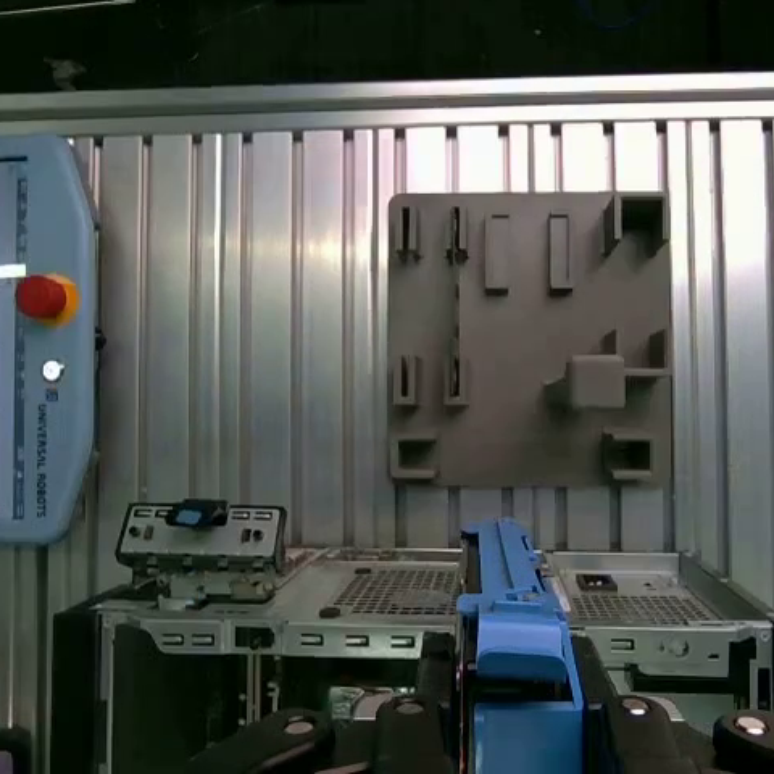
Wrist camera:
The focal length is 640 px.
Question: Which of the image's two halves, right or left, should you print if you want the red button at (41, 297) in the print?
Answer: left

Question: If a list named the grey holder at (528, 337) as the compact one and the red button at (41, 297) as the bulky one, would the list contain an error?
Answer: yes

